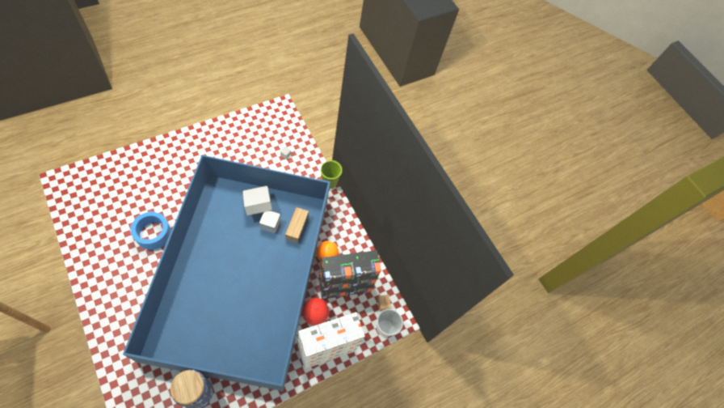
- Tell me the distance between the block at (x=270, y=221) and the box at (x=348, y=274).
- Roughly 0.34 m in a straight line.
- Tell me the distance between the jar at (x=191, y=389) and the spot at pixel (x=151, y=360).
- Roughly 0.13 m in a straight line.
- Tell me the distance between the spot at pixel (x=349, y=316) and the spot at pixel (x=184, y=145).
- Roughly 0.84 m in a straight line.
